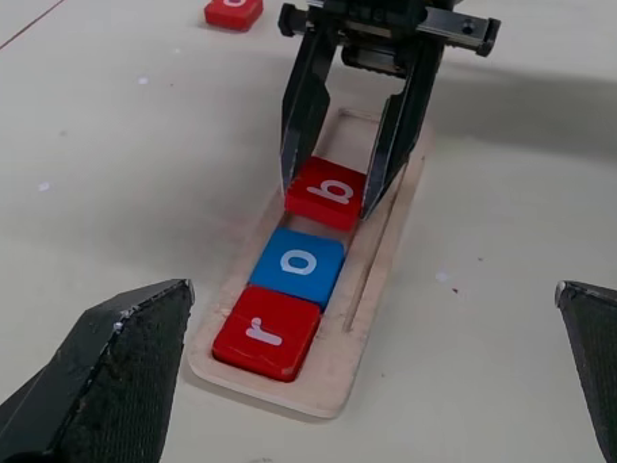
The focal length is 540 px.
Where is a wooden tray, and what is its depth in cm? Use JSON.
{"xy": [320, 391], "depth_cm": 17.9}
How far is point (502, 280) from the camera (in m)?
0.215
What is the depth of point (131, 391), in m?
0.075
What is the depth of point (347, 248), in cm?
21.9
